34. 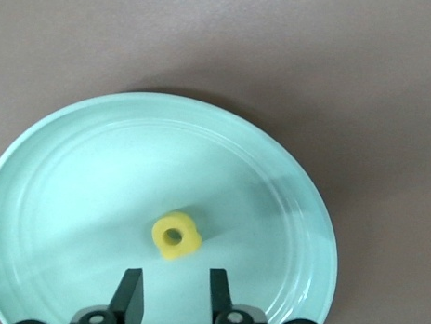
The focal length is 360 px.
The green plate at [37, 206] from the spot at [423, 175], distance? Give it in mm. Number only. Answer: 216
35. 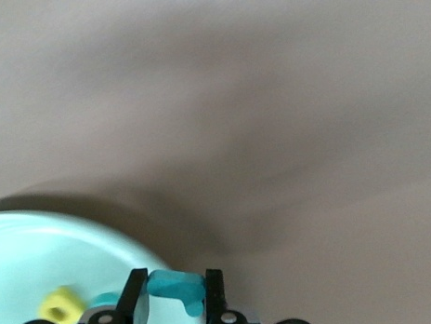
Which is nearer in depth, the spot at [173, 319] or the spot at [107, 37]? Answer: spot at [107, 37]
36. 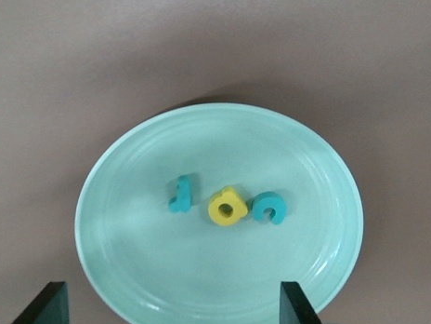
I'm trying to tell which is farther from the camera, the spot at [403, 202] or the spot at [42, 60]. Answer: spot at [403, 202]
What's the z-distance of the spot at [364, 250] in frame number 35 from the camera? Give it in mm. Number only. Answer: 224
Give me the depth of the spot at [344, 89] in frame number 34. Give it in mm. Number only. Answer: 187
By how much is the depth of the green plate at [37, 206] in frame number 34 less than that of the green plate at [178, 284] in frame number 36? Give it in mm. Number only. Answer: 80
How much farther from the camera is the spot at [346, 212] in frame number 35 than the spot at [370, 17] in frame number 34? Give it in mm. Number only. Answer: 38
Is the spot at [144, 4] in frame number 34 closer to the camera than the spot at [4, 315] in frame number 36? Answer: Yep
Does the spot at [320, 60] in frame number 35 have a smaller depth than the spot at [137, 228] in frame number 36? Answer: Yep
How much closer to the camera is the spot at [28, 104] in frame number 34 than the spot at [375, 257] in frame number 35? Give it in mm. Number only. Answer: 35
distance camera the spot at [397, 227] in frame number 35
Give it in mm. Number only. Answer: 219
